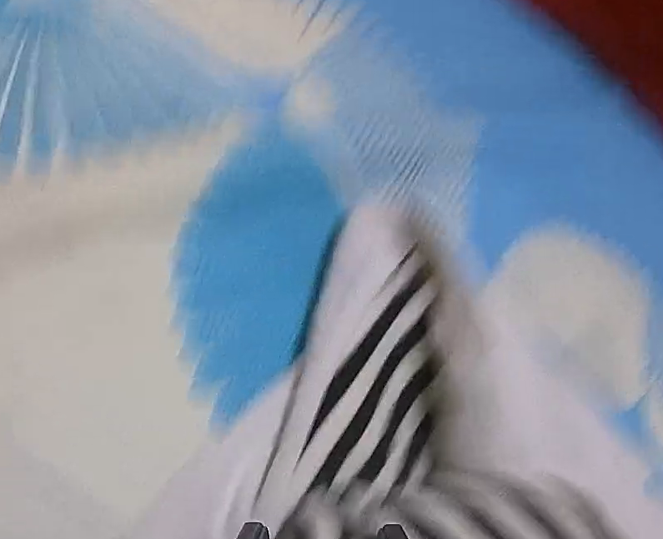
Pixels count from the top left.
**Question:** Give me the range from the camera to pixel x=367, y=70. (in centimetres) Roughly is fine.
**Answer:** I'd say 39 centimetres.

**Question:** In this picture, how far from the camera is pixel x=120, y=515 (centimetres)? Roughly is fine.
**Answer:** Roughly 18 centimetres.

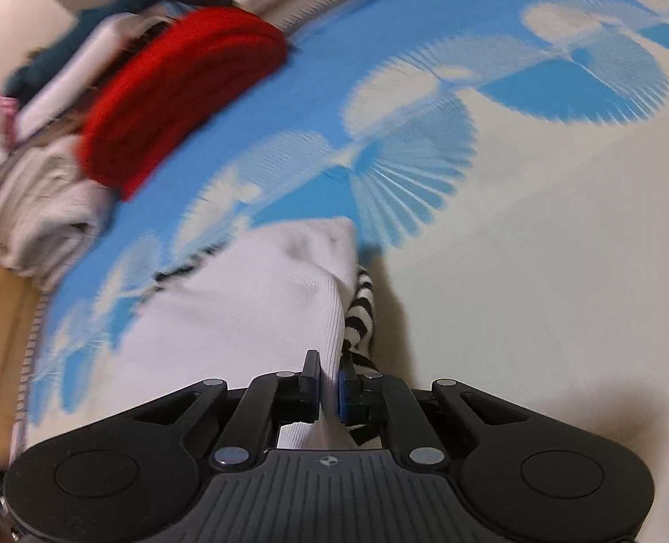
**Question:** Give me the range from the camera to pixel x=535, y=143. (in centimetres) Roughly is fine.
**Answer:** I'd say 24 centimetres.

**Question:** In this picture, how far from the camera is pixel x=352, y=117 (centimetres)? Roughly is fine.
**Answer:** Roughly 40 centimetres.

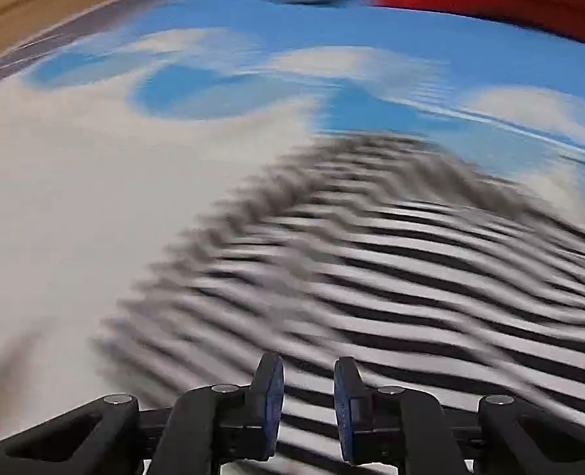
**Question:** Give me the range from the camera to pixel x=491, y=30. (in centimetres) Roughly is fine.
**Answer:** I'd say 78 centimetres.

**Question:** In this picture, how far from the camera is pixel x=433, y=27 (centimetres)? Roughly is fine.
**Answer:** Roughly 79 centimetres.

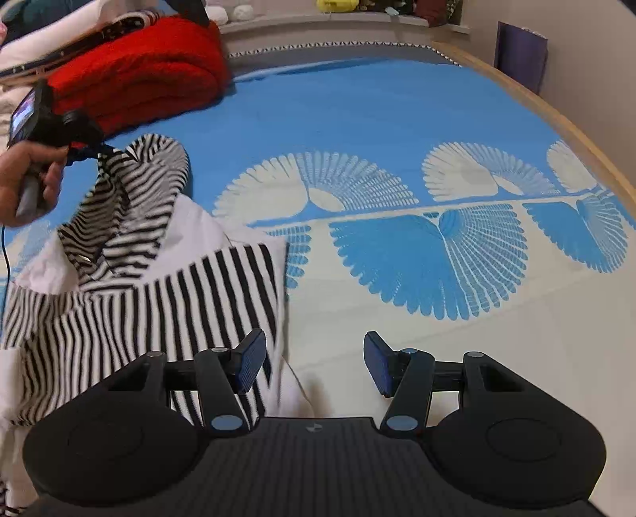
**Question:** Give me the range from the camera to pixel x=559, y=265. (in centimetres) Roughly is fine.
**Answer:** I'd say 31 centimetres.

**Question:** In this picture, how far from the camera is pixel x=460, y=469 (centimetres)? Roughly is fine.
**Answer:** Roughly 4 centimetres.

